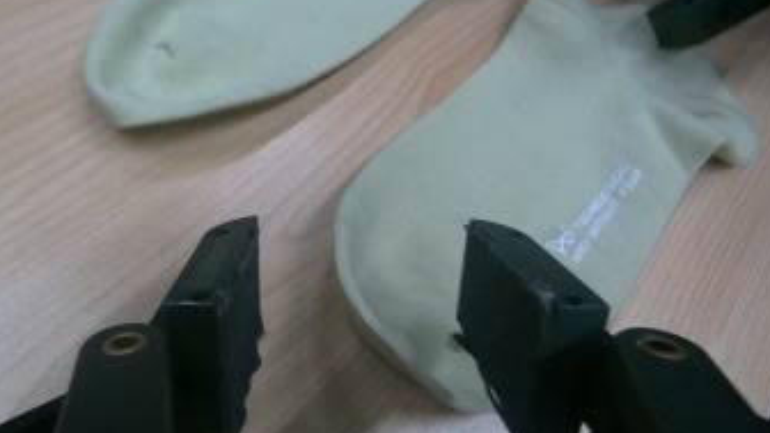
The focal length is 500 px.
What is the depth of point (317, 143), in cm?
14.9
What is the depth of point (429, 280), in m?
0.129
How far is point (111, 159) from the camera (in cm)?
13.5
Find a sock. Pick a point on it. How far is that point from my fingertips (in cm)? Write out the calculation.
Where the fingertips would meet: pixel (358, 276), depth ≈ 11.4 cm
Sock: pixel (560, 150), depth ≈ 16.2 cm
Ahead = object depth - fingertip depth = 16.2 - 11.4 = 4.8 cm
Right of the fingertips ≈ 7.0 cm
Down from the fingertips ≈ -3.8 cm
Straight-line distance = √(ahead² + right² + down²) = √(4.8² + 7.0² + (-3.8)²) = 9.3 cm
